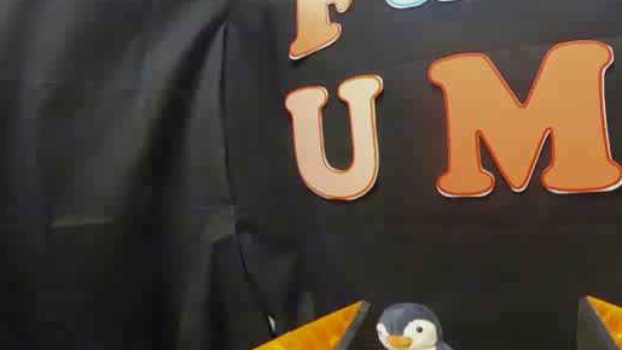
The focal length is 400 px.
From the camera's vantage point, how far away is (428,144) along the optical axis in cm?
81.7

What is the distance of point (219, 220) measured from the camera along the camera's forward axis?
4.179 feet

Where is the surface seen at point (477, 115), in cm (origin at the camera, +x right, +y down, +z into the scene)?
(32.8, -13.7, 72.9)

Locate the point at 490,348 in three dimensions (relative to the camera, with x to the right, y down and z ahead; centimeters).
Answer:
(35.4, 45.5, 74.0)

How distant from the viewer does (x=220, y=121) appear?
1.340m

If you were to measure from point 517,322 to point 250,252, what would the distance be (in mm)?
829

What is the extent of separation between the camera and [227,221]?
50.06 inches

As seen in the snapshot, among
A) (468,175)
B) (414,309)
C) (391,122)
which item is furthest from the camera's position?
(391,122)

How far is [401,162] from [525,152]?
0.940 feet

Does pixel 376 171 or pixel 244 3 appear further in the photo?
pixel 244 3

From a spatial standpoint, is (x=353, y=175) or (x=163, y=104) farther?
(x=163, y=104)

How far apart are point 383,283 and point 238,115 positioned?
762 mm

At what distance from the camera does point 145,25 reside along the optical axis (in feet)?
3.925

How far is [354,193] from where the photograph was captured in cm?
97.6

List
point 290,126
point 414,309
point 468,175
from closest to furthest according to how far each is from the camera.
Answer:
point 414,309, point 468,175, point 290,126

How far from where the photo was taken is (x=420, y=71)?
82.0 cm

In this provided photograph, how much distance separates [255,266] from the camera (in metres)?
1.244

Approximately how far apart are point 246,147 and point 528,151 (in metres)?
0.876

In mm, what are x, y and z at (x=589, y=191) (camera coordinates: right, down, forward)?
(489, 43, 579)

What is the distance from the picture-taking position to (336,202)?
3.347ft

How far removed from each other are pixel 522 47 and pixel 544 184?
31.7 cm

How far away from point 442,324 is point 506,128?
0.530 m

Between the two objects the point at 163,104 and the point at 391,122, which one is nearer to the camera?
the point at 391,122
